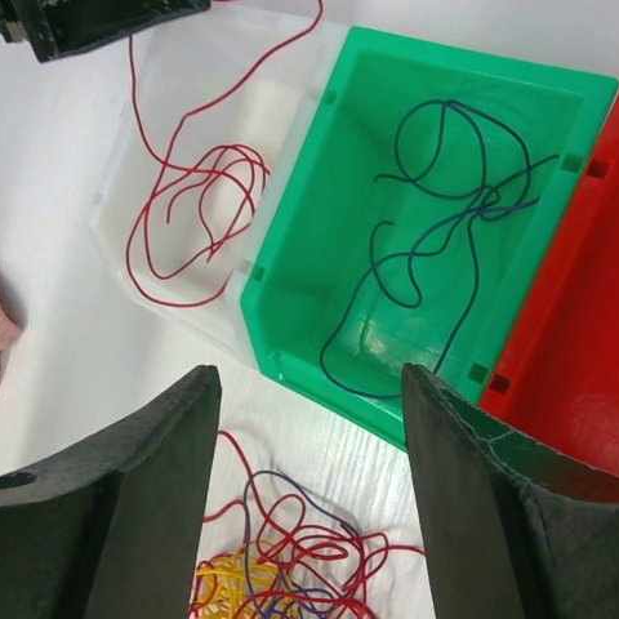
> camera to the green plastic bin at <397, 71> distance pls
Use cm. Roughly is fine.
The camera is 25 centimeters from the green plastic bin at <397, 71>.
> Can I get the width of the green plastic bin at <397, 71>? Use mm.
119 millimeters, roughly.
